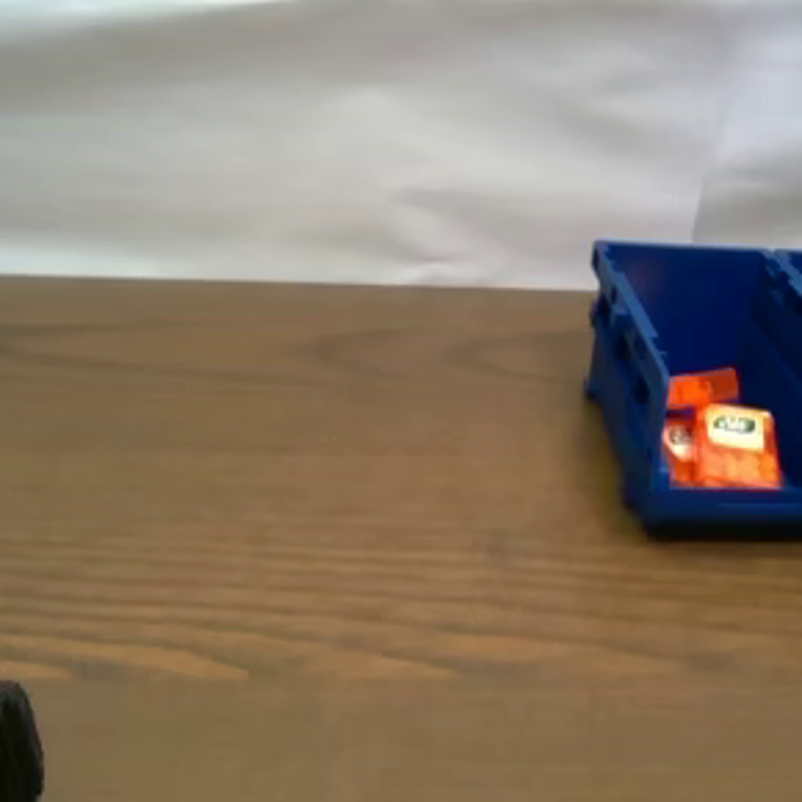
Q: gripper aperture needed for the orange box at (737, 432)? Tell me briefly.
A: Around 35 millimeters across.
